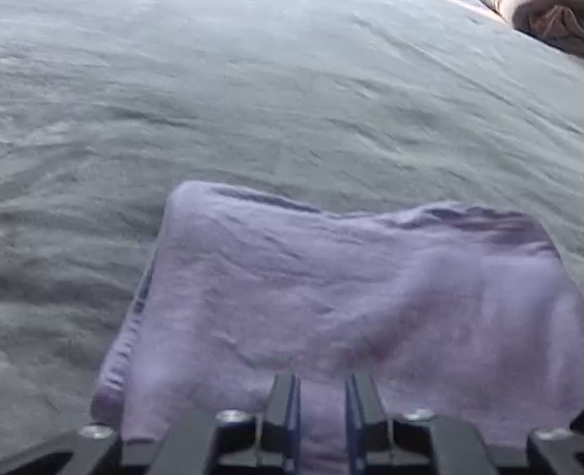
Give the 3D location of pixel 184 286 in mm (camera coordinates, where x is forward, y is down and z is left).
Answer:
(201, 16, 35)

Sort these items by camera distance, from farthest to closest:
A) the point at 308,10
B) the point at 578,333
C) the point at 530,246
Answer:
the point at 308,10, the point at 530,246, the point at 578,333

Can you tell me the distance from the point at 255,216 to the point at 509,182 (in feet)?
0.808

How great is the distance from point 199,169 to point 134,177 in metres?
0.037

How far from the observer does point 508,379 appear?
214 mm

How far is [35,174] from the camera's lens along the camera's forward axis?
0.284 meters

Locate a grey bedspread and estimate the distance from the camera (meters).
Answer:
(162, 53), 0.494 meters

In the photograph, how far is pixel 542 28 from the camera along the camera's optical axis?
1.177 meters

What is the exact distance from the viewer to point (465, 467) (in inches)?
3.33

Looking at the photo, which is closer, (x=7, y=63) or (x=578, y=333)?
(x=578, y=333)

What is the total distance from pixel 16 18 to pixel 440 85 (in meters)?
0.419

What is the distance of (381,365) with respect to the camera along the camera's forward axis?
20.2cm

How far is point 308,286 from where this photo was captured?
22.5 centimetres

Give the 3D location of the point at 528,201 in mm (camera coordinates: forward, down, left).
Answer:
(404, -24, -159)

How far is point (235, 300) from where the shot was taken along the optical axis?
20.5 centimetres

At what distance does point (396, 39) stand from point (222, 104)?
0.424 m

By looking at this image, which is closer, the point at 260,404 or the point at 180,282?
the point at 260,404

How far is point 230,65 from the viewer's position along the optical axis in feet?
1.667
